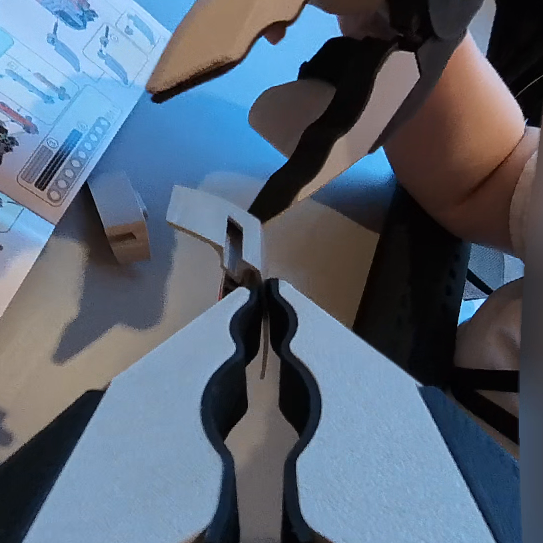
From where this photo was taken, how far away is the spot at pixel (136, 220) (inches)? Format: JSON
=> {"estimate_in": 12.4}
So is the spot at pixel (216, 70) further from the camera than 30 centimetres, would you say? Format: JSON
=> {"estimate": false}
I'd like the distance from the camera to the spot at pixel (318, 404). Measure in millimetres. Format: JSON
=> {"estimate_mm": 90}
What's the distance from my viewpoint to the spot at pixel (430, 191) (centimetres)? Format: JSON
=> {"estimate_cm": 46.5}
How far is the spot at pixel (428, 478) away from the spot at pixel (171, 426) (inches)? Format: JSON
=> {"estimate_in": 1.6}
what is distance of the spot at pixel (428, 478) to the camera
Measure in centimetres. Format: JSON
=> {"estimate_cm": 7.5}
